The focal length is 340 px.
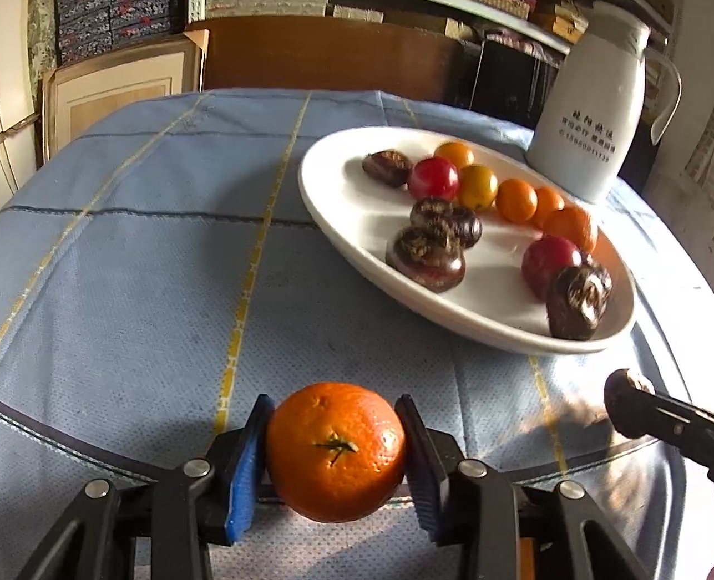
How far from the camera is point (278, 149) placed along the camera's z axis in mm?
307

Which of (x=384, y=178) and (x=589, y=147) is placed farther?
(x=589, y=147)

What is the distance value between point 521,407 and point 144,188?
307 millimetres

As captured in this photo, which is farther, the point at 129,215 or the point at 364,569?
the point at 129,215

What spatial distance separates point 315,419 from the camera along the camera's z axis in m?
0.089

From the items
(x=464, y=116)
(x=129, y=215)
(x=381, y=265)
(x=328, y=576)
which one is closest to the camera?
(x=328, y=576)

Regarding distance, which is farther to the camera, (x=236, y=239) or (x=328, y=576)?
(x=236, y=239)

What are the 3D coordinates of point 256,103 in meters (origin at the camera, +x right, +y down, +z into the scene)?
(-0.137, -0.270, 0.421)

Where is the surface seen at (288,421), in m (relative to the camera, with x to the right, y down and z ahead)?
(-0.019, 0.037, 0.091)

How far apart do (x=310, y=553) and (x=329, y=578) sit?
12 millimetres

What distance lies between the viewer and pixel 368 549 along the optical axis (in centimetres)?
9.8

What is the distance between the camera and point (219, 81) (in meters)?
0.902

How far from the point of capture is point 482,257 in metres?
0.221

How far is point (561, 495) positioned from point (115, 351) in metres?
0.184

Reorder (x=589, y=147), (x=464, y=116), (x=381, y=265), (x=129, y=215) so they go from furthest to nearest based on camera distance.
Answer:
1. (x=464, y=116)
2. (x=589, y=147)
3. (x=129, y=215)
4. (x=381, y=265)

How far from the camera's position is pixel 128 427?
0.111 m

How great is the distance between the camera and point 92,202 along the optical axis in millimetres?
214

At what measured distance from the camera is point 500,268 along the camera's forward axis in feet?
0.707

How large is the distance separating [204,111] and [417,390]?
1.434ft

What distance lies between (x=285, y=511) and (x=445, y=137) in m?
0.336

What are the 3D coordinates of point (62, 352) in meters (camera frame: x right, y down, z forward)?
(-0.151, 0.028, 0.125)

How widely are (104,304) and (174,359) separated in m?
0.062

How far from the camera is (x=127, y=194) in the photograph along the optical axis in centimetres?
22.6
